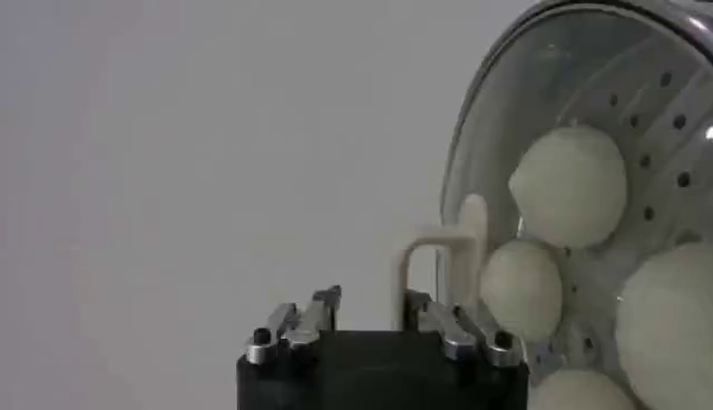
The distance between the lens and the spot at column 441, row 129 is 50.0cm.
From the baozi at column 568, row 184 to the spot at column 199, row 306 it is 49.5cm.
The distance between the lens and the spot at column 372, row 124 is 49.8cm.
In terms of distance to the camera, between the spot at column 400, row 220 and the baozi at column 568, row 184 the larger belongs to the spot at column 400, row 220.
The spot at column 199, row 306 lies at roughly 52.6cm from the camera.
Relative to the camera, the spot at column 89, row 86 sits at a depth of 49.0cm.
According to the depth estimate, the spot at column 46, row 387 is 53.2cm from the camera.
